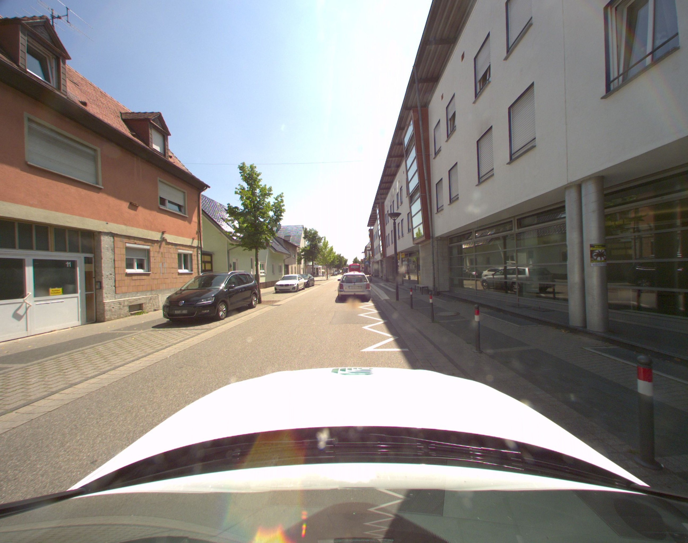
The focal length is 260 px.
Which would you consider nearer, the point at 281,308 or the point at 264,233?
the point at 281,308

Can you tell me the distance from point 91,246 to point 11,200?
264 centimetres

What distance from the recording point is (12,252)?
23.0 ft

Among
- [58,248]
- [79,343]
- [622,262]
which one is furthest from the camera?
[58,248]

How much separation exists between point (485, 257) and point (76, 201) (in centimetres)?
3587

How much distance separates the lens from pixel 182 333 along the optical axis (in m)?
7.14

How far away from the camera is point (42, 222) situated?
7533 millimetres

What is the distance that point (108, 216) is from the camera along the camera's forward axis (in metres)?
9.63

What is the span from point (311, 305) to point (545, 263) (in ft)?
29.2

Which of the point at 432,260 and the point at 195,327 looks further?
the point at 432,260

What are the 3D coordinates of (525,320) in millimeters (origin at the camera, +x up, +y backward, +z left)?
(-1281, -6546, -4506)

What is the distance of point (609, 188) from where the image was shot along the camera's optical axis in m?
5.49

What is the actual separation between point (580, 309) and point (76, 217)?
46.6 feet

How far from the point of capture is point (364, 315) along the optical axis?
29.4ft

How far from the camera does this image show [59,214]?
7963mm

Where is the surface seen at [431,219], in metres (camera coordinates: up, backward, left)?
(2.66, -13.65, -4.40)

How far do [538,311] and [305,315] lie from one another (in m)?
7.08

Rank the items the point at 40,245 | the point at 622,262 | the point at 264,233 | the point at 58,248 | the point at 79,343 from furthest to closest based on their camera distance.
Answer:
the point at 264,233 → the point at 58,248 → the point at 40,245 → the point at 79,343 → the point at 622,262

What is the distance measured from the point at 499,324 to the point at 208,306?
862 centimetres

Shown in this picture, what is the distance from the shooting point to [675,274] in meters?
5.26

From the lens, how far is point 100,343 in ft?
20.4

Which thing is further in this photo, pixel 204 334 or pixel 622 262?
pixel 204 334

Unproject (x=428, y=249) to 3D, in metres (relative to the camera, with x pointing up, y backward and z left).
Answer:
(1.16, -14.61, -4.54)
